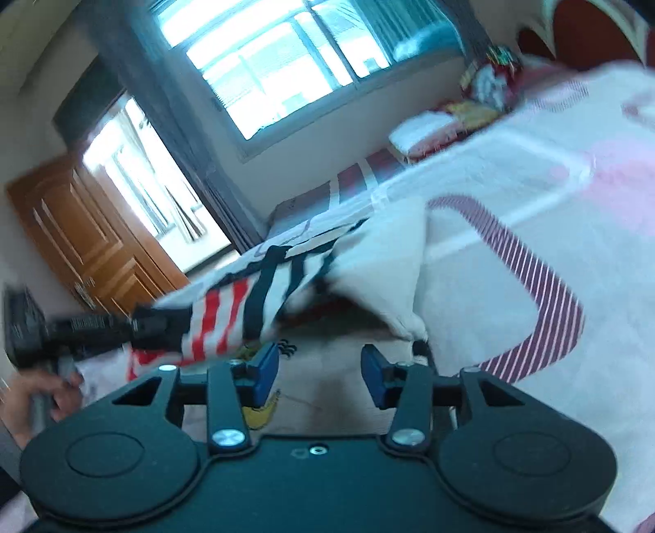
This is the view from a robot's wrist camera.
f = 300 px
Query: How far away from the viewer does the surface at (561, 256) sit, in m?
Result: 0.18
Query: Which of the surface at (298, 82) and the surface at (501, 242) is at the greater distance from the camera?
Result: surface at (298, 82)
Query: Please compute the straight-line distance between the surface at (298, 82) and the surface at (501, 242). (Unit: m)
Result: 1.95
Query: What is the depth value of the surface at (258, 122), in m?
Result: 1.82
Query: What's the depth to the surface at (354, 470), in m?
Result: 0.05
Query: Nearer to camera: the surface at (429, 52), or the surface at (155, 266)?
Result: surface at (429, 52)
